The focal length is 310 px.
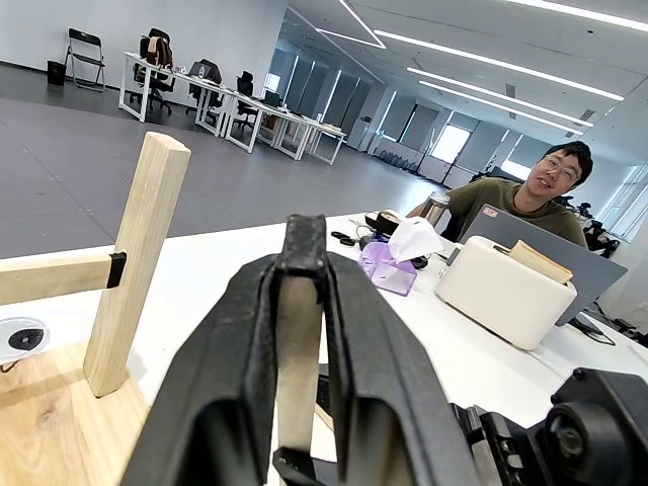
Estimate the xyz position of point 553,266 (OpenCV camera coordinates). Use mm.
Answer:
(522, 28, 687)

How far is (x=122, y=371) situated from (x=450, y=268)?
69.1 centimetres

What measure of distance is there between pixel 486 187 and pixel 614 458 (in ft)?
4.130

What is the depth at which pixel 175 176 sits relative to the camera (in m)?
0.223

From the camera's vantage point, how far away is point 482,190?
1.219 m

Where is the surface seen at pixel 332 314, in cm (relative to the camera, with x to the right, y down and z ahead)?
(0.3, 1.3, 6.6)

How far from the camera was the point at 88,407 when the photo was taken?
24.5 centimetres

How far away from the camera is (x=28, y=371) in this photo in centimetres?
25.0

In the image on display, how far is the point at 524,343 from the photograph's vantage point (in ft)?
2.224

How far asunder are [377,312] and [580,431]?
14.5 cm

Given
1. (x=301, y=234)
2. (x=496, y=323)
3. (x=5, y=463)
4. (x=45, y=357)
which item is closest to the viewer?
(x=301, y=234)

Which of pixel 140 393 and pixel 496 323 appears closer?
pixel 140 393

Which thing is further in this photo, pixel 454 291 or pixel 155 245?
pixel 454 291

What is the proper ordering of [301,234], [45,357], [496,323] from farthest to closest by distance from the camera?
[496,323] > [45,357] > [301,234]

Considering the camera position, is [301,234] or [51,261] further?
[51,261]

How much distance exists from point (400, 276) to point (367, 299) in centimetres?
63.7

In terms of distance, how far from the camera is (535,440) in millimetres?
164

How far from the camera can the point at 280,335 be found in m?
0.088

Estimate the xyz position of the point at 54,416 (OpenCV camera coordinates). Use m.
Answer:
(-0.201, 0.123, 0.229)

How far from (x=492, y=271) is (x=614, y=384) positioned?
61.1 centimetres

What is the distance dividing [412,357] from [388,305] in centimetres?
1.4

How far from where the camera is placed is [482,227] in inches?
35.85

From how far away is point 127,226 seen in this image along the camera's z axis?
237mm
